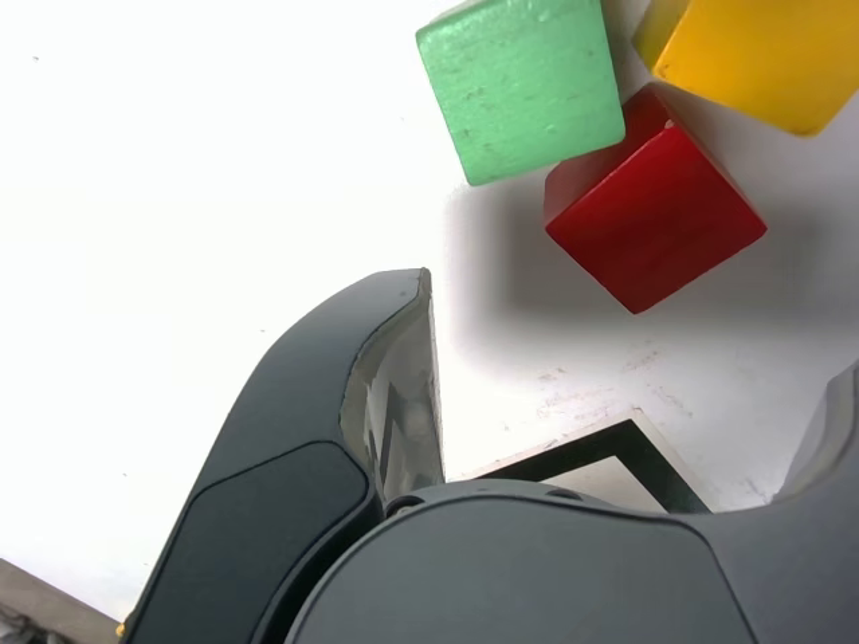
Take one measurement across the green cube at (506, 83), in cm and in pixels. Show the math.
True size ≈ 4.0 cm
Endpoints: (439, 103), (609, 55)
Size in the image = √((609 − 439)² + (103 − 55)²) = 177 px
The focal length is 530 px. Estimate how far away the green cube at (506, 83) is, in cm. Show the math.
Depth = focal length × true size / size in the image = 530 × 4.0 / 177 = 12.0 cm
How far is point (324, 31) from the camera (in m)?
0.158
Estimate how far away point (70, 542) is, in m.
0.433
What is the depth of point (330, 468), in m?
0.071
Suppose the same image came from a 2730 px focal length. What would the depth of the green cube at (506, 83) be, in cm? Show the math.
Depth = focal length × true size / size in the image = 2730 × 4.0 / 177 = 61.7 cm
